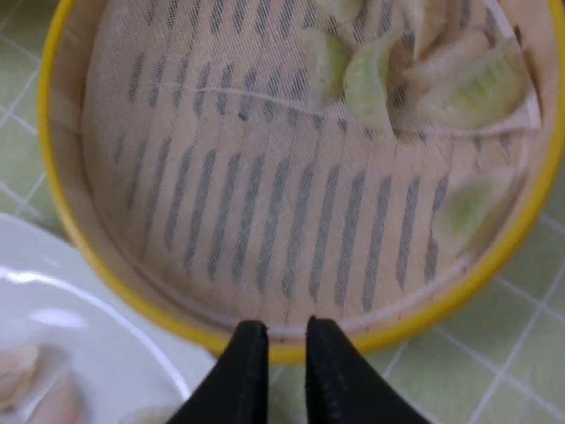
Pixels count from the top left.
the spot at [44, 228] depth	0.33m
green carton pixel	can't see any green carton
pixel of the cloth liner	[232, 95]
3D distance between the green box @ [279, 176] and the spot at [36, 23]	not in this picture
